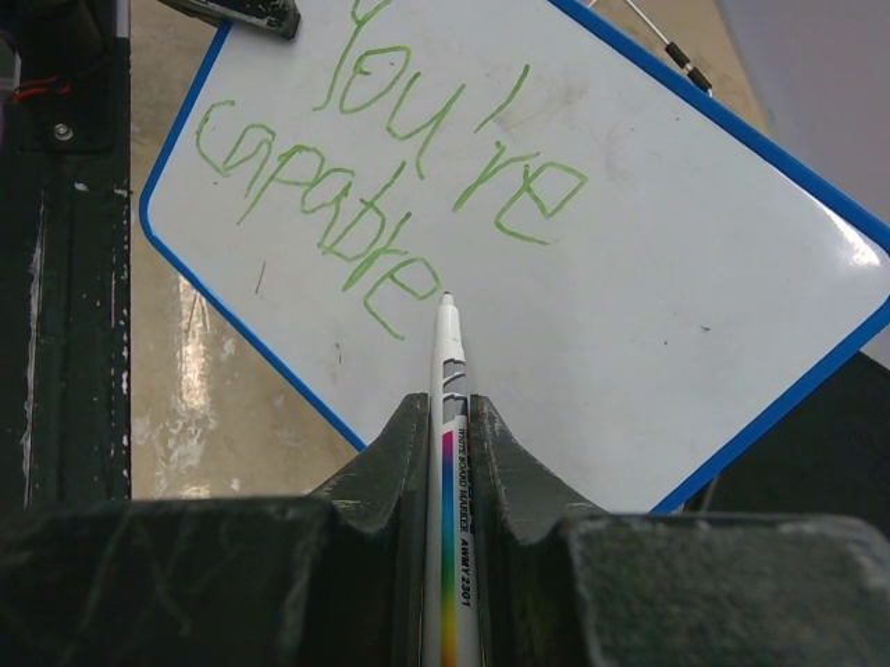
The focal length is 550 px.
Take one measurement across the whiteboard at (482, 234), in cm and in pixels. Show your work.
Physical size ≈ 30.0 cm
Edges: (215, 38), (757, 437)
Size in pixels = √((757 - 215)² + (437 - 38)²) = 673 px
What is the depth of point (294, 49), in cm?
25.0
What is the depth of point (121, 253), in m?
0.443
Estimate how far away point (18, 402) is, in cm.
38.7
